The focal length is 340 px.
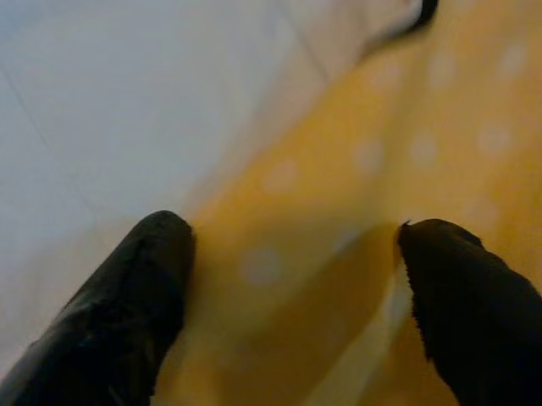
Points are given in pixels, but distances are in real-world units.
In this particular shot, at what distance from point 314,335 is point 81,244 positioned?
76 millimetres

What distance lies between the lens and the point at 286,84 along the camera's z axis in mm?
135

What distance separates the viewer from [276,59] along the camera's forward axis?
0.138 m

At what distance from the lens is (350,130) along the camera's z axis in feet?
0.346

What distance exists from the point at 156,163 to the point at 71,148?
28 millimetres

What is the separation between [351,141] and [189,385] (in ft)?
0.262

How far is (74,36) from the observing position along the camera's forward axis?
127mm

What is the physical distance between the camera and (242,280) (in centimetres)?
9.3

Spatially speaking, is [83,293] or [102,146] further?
[102,146]

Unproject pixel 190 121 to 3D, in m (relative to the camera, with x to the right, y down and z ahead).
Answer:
(-0.029, -0.029, 0.125)

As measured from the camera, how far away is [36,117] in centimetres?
11.7

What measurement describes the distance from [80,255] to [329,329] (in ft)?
0.255

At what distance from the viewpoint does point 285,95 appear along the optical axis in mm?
132

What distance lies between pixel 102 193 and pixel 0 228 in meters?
0.030

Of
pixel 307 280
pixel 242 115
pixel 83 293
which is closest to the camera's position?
pixel 83 293

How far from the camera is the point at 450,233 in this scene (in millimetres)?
88

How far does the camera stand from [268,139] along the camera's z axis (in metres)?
0.124

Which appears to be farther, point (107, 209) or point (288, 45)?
point (288, 45)

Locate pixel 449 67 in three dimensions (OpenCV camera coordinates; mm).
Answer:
(56, -43, 108)

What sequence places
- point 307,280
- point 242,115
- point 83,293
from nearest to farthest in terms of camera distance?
point 83,293 → point 307,280 → point 242,115

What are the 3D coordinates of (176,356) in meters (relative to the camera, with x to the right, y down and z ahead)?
(-0.024, 0.039, 0.087)

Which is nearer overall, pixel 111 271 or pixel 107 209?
pixel 111 271

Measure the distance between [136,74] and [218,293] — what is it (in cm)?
8.8
